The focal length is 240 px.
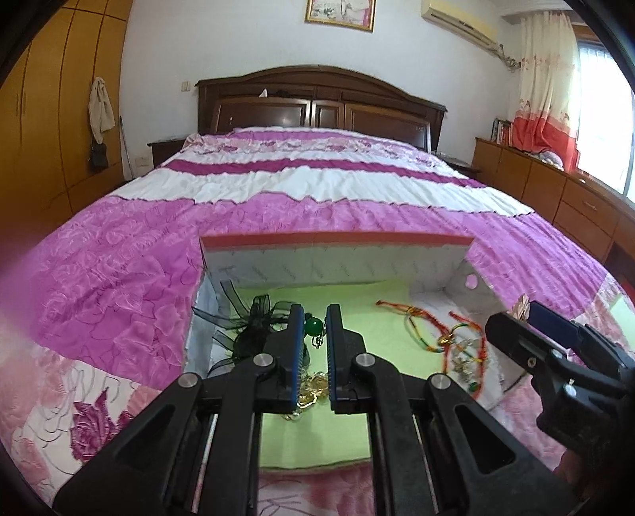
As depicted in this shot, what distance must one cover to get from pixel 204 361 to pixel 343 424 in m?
0.12

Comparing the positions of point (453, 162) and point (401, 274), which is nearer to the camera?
point (401, 274)

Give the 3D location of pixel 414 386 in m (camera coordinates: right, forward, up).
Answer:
(0.033, 0.066, -0.044)

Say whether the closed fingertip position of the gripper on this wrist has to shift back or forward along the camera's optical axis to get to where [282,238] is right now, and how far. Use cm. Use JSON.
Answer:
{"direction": "forward", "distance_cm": 6.4}

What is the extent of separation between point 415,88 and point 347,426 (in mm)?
2247

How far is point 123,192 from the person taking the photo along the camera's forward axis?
47.9 cm

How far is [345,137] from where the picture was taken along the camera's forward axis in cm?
130.5

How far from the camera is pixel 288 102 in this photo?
155.0 centimetres

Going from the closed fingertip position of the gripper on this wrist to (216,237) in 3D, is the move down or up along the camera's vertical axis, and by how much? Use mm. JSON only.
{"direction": "up", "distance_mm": 47}

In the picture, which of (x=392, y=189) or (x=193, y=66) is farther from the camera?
(x=193, y=66)

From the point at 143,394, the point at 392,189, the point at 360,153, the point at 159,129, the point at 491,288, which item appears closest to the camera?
the point at 143,394

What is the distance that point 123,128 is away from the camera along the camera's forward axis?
1505 mm

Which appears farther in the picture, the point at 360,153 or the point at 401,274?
the point at 360,153

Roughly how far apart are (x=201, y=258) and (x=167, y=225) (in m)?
0.14

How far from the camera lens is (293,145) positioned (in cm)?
116.4

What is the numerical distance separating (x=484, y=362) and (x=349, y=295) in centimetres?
16.0

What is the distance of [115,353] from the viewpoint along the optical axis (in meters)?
0.16

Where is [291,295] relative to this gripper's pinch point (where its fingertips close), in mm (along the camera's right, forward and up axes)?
(-21, 99, -6)

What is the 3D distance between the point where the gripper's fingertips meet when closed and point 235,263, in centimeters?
10.0

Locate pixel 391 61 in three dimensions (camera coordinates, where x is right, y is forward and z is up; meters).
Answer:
(0.641, 1.451, 1.561)

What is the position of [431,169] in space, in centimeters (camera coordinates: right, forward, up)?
(60.5, 108.4, 42.6)

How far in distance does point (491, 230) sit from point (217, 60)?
207.7 centimetres

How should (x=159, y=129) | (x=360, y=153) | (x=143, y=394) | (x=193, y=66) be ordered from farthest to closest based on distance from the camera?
(x=159, y=129)
(x=193, y=66)
(x=360, y=153)
(x=143, y=394)

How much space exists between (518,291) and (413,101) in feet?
6.39

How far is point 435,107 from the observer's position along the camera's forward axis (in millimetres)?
1625

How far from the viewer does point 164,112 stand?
1.52 meters

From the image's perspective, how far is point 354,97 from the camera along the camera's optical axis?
160.3 cm
